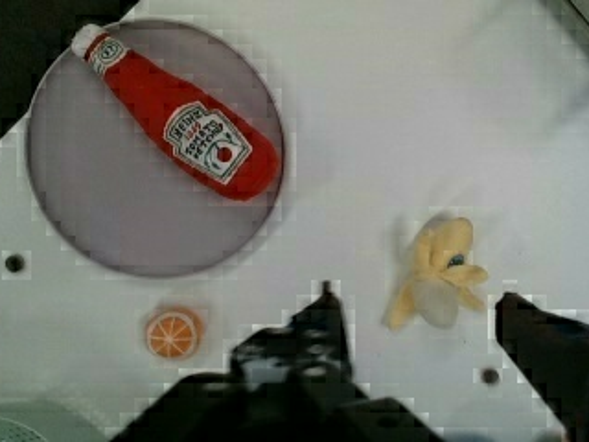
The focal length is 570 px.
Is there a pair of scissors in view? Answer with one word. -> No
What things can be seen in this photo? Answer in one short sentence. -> There is a red toy ketchup bottle, a round grey plate, a toy orange slice, a yellow soft toy and black gripper parts on a white surface.
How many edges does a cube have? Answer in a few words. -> Twelve edges
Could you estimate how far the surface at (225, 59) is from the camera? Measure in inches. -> 22.1
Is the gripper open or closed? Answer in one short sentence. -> The gripper is open.
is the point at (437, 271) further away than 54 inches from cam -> No
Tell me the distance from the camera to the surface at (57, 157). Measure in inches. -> 21.7
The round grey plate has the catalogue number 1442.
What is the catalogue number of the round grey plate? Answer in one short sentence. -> The plate's catalogue number is 1442.
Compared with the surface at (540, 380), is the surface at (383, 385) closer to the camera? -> No
